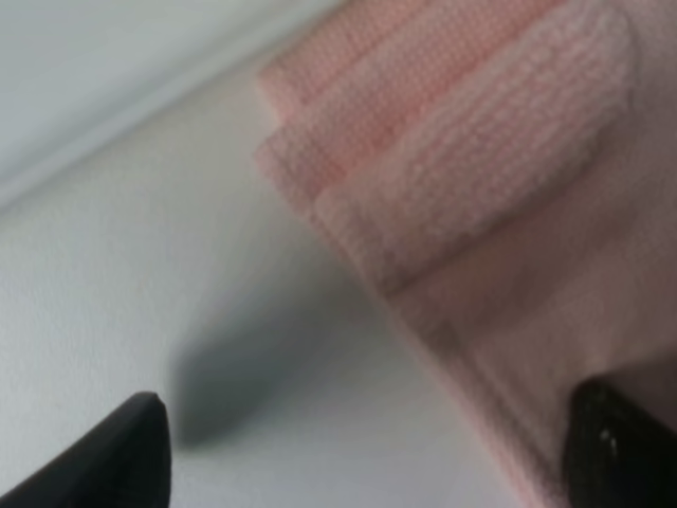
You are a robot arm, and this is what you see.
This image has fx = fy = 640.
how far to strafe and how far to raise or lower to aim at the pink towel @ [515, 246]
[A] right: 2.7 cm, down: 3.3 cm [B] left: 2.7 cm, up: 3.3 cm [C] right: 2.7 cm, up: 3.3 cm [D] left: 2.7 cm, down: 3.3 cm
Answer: [C]
